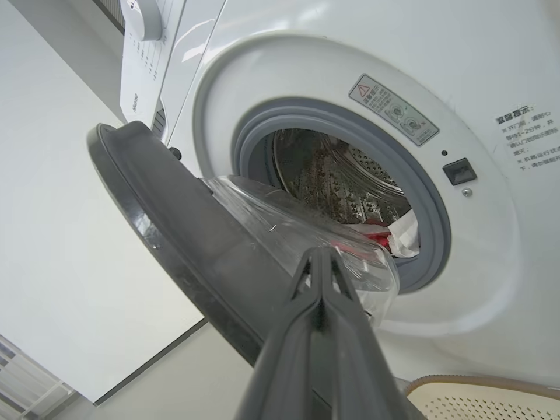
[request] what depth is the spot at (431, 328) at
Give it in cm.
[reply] The range from the camera to the spot at (431, 328) is 38.1 cm.
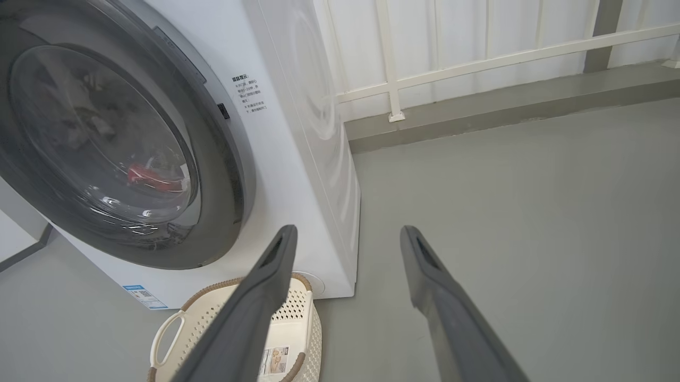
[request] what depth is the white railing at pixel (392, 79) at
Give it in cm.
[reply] The range from the camera to the white railing at pixel (392, 79) is 105.7 cm.
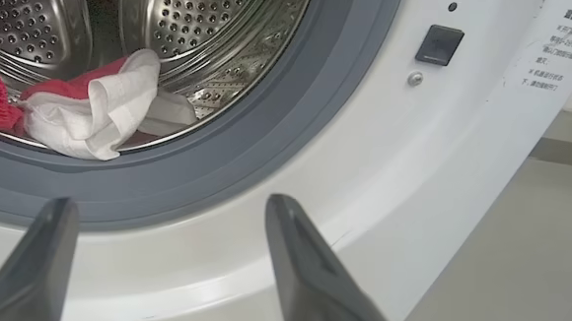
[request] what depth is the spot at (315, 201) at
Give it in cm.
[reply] The range from the camera to the spot at (315, 201) is 33.7 cm.
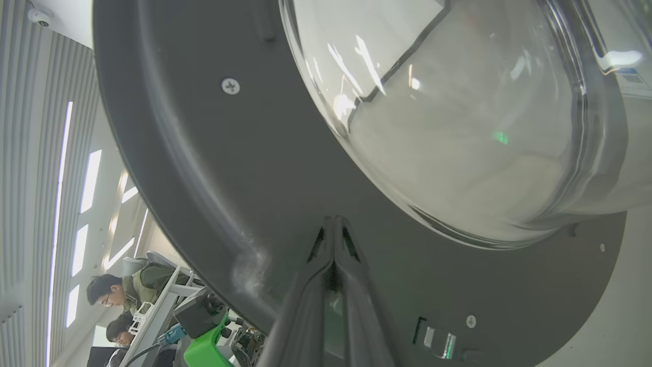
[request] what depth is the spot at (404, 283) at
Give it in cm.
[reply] The range from the camera to the spot at (404, 283) is 11.0 cm.
